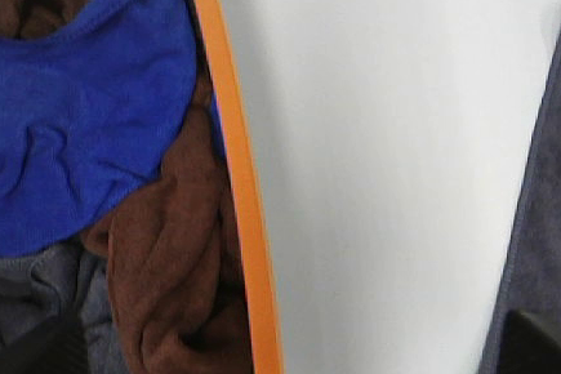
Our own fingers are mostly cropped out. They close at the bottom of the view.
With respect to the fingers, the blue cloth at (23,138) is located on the left.
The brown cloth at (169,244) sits 239 millimeters from the gripper's fingertips.
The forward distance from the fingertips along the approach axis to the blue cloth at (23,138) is 261 millimeters.
